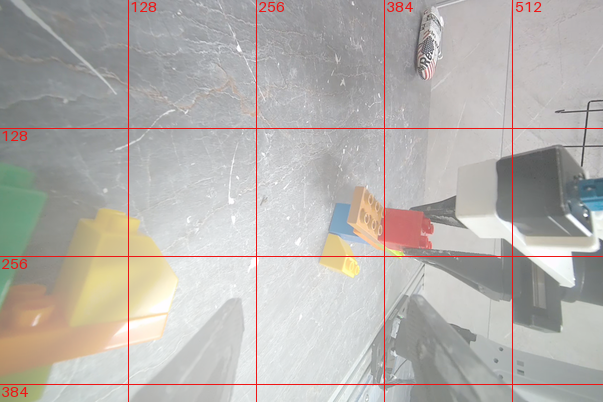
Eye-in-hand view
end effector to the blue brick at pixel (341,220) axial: 0.151 m
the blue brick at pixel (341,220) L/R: right
